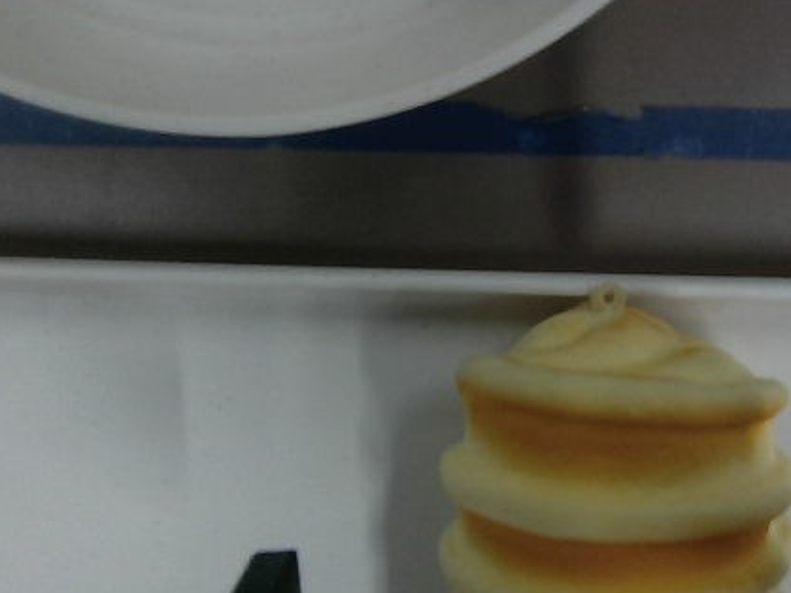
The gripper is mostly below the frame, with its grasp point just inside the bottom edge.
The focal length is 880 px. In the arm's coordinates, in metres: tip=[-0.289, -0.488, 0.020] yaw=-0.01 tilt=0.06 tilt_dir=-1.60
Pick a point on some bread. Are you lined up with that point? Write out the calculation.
Bread: pixel (616, 514)
Where the gripper would land: (561, 565)
Gap right in the picture ≈ 0.008 m
Gap up in the picture ≈ 0.018 m
Picture right, in the arm's axes = (cos(yaw), sin(yaw)) = (cos(-0.01), sin(-0.01)) = (1.000, -0.010)
Picture up, in the arm's axes = (-sin(yaw), cos(yaw)) = (0.010, 1.000)
Move = gap right × picture right + gap up × picture up = 0.008 × (1.000, -0.010) + 0.018 × (0.010, 1.000) = (0.008, 0.018) m
Goal = tip + move = (-0.289, -0.488) + (0.008, 0.018) = (-0.281, -0.470) m
Length of the move = √(0.008² + 0.018²) = 0.01970 m
Lined up (within 0.02 m)? 0.01970 < 0.02, so yes
